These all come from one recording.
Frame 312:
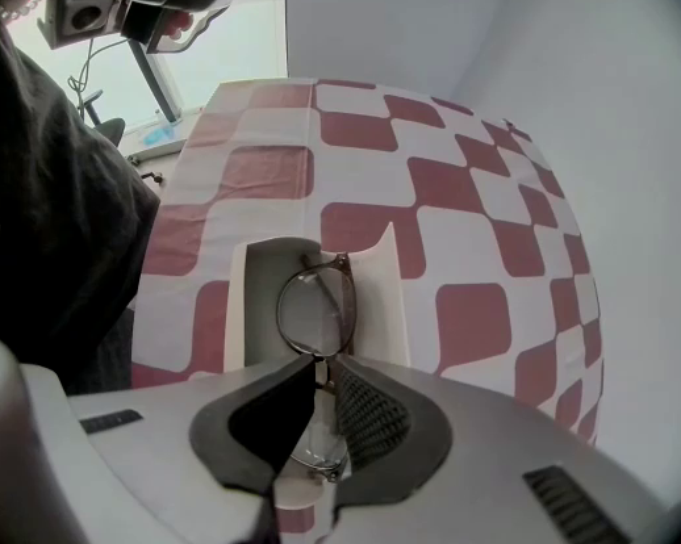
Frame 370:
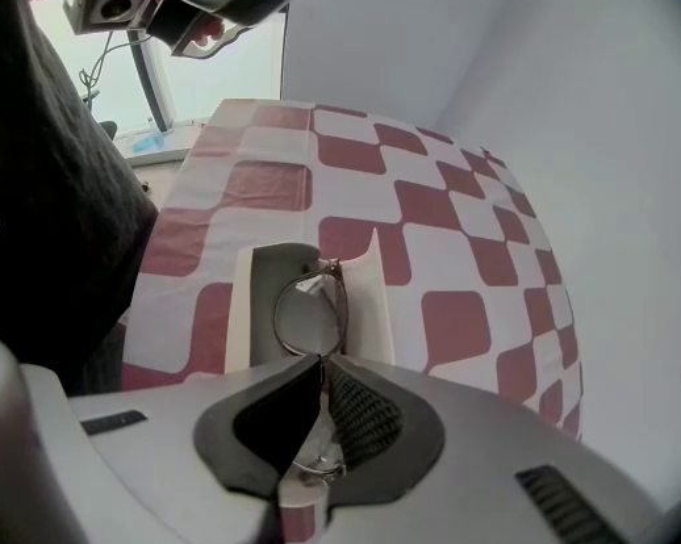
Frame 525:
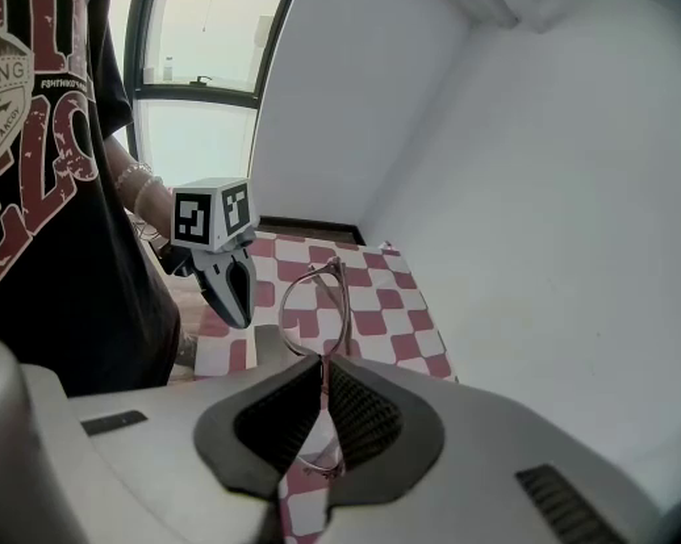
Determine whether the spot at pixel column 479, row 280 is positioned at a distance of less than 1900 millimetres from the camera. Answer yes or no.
yes
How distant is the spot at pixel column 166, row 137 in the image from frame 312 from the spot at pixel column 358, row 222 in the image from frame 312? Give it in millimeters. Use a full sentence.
The spot at pixel column 358, row 222 in the image from frame 312 and the spot at pixel column 166, row 137 in the image from frame 312 are 1746 millimetres apart.
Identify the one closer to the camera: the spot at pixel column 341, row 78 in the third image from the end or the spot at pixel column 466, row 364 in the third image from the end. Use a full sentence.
When the spot at pixel column 341, row 78 in the third image from the end and the spot at pixel column 466, row 364 in the third image from the end are compared by distance to the camera, the closer is the spot at pixel column 466, row 364 in the third image from the end.
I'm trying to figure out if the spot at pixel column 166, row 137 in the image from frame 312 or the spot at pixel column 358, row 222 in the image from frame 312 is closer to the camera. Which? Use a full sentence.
Of the spot at pixel column 166, row 137 in the image from frame 312 and the spot at pixel column 358, row 222 in the image from frame 312, the shallower in depth is the spot at pixel column 358, row 222 in the image from frame 312.
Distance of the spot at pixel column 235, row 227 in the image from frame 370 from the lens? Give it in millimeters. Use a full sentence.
The spot at pixel column 235, row 227 in the image from frame 370 lies at roughly 152 millimetres from the camera.
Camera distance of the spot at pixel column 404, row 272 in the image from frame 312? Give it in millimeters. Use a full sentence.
The camera is separated from the spot at pixel column 404, row 272 in the image from frame 312 by 152 millimetres.
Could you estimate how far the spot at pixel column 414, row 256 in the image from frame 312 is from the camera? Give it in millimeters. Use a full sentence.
The spot at pixel column 414, row 256 in the image from frame 312 appears at a camera distance of 156 millimetres.
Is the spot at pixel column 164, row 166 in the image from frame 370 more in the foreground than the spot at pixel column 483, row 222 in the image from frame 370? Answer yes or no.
no
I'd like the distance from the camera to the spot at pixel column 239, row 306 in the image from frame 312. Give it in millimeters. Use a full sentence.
Seen from the camera, the spot at pixel column 239, row 306 in the image from frame 312 lies at a depth of 114 millimetres.
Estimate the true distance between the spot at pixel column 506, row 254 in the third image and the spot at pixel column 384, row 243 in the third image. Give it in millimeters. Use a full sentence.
Going straight from the spot at pixel column 506, row 254 in the third image to the spot at pixel column 384, row 243 in the third image covers 628 millimetres.
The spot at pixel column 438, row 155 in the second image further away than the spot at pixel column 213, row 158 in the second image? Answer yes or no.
yes
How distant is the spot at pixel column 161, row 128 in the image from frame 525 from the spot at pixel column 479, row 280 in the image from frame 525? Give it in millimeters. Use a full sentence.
The straight-line distance between the spot at pixel column 479, row 280 in the image from frame 525 and the spot at pixel column 161, row 128 in the image from frame 525 is 2222 millimetres.
